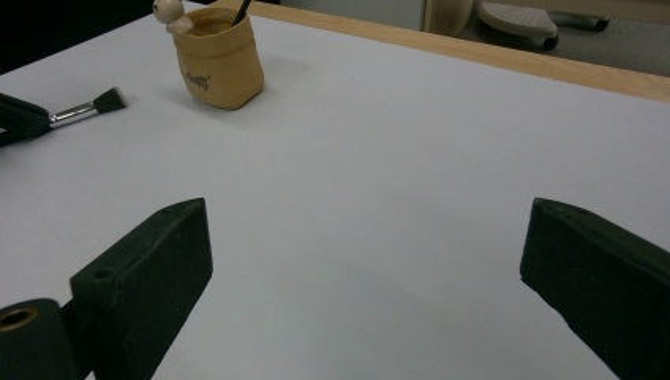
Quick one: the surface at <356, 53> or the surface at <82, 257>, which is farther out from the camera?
The surface at <356, 53>.

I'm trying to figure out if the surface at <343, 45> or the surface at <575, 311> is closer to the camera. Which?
The surface at <575, 311>.

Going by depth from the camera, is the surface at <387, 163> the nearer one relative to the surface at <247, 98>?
Yep.

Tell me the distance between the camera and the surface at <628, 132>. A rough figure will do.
28 cm.

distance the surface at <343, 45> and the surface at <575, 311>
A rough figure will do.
42 cm.

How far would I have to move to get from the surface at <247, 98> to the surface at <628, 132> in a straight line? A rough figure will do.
34 cm.

